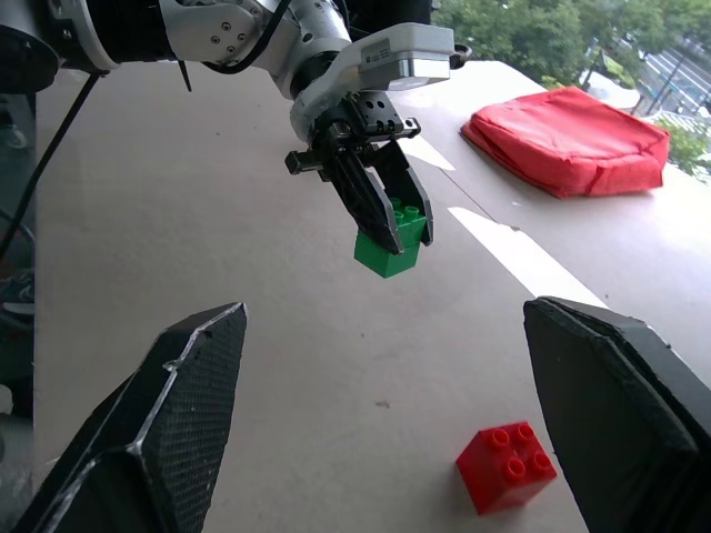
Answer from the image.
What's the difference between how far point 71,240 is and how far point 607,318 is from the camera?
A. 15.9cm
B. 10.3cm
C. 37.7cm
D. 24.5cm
D. 24.5cm

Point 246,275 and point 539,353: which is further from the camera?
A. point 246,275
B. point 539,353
A. point 246,275

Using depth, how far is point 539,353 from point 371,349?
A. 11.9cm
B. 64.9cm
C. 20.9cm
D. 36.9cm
C. 20.9cm

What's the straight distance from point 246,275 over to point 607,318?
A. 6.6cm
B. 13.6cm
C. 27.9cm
C. 27.9cm

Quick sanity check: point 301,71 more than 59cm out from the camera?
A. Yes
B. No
B. No

